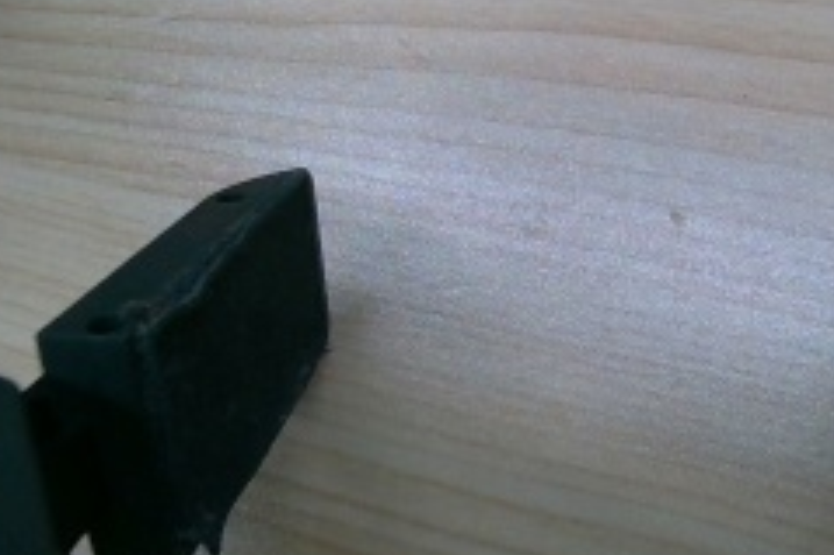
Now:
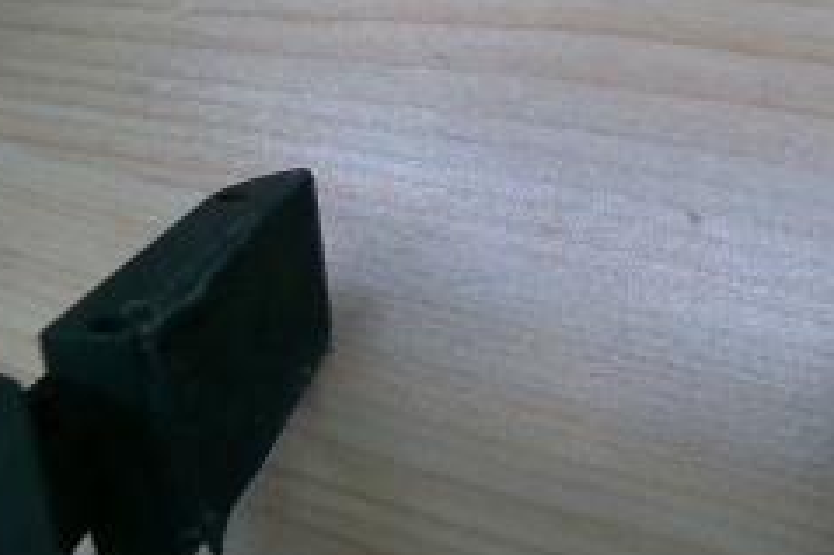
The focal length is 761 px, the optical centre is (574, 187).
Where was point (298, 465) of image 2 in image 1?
[282, 471]
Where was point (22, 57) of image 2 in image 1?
[0, 66]
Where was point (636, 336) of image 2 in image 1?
[620, 336]
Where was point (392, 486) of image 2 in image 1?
[376, 491]
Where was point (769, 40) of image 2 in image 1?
[750, 37]
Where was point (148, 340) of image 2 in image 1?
on the gripper
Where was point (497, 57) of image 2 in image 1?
[478, 59]
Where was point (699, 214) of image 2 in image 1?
[682, 213]
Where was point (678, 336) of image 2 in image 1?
[662, 335]
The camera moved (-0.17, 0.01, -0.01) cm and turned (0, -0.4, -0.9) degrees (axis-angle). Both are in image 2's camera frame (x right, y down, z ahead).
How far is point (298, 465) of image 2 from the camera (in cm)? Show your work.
In image 1: (282, 471)
Lens distortion: small
Without the rotation = (282, 471) rotated by (0, 0.4, 0.9) degrees = (284, 466)
Shift in x = 284 - 298 = -14 px
Pixels from centre = 284 - 574 = -290 px
Depth = (focal length × move right - pixels from centre × move ahead) / shift = (761 × (-0.17) - (-290) × (-0.01)) / (-14) = (-129.37 - 2.9) / (-14) = -132.27 / (-14) = 9.4 cm
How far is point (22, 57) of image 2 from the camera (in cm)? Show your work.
In image 1: (0, 66)
Lens distortion: small
Without the rotation = (0, 66) rotated by (0, 0.4, 0.9) degrees = (10, 58)
Shift in x = 10 - 22 = -12 px
Pixels from centre = 10 - 574 = -564 px
Depth = (focal length × move right - pixels from centre × move ahead) / shift = (761 × (-0.17) - (-564) × (-0.01)) / (-12) = (-129.37 - 5.64) / (-12) = -135.01 / (-12) = 11.3 cm
